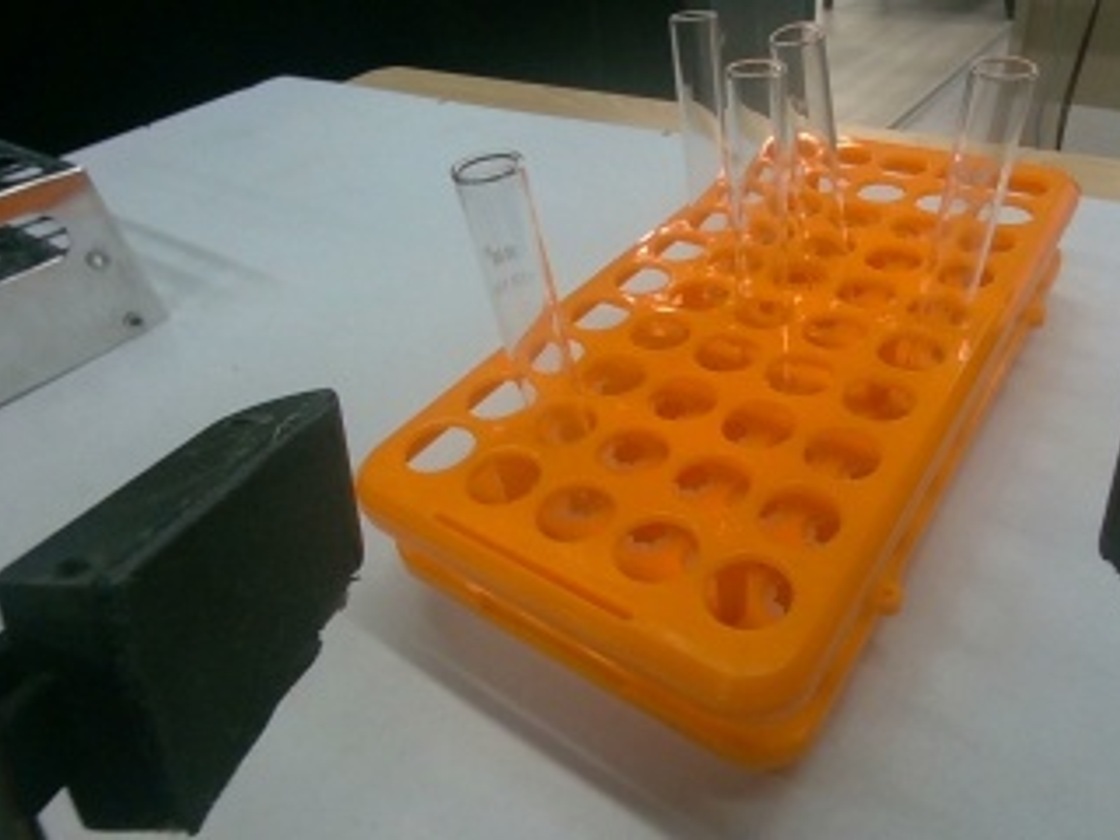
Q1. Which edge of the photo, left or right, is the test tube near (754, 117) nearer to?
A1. right

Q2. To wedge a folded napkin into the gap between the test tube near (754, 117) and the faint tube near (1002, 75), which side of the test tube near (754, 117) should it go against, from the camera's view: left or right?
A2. right

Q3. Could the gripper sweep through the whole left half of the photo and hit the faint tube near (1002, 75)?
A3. no

